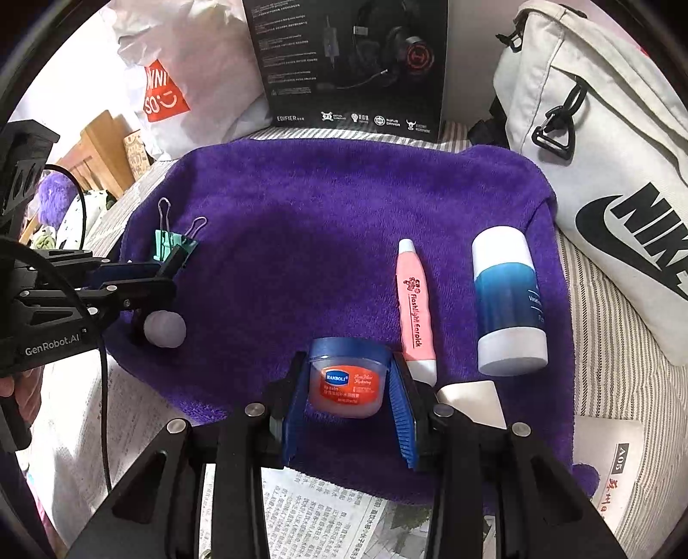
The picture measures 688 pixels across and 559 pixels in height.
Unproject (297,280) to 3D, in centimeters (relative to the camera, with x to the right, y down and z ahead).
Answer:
(-3.2, -0.8, 16.1)

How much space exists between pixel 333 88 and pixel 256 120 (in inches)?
4.71

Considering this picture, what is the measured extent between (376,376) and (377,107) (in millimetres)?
262

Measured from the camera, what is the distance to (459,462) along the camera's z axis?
0.172 feet

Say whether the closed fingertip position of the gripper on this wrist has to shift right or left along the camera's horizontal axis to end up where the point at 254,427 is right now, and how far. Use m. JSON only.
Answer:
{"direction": "left", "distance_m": 0.029}

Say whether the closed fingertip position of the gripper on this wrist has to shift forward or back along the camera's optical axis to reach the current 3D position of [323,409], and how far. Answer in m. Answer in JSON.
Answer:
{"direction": "back", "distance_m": 0.023}

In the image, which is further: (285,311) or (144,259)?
(144,259)

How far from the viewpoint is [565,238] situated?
167 mm

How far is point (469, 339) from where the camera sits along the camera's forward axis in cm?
13.2

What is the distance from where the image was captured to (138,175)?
548 mm

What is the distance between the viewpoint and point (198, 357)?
0.459 ft

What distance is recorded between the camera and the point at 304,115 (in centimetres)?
26.4

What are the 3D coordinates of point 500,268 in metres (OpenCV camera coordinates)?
(0.075, -0.012, 0.116)

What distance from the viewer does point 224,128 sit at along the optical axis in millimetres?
264

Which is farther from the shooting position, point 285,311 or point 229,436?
point 285,311

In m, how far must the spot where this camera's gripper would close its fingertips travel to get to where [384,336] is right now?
0.024

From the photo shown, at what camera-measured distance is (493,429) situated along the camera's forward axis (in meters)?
0.067

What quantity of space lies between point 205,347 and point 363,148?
180 millimetres

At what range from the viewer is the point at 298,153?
0.199 m

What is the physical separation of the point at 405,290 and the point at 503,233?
0.064 meters

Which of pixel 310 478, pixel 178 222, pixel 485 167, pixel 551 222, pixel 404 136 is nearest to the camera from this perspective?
pixel 310 478

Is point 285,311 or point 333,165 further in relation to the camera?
point 333,165

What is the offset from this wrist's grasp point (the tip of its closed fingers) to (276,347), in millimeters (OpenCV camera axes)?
(-41, -7, 11)

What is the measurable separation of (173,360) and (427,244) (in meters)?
0.182

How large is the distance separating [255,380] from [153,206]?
196mm

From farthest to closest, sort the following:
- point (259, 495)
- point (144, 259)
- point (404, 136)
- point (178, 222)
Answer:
point (404, 136) > point (178, 222) > point (144, 259) > point (259, 495)

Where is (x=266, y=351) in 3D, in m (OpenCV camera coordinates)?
(-0.046, 0.033, 0.139)
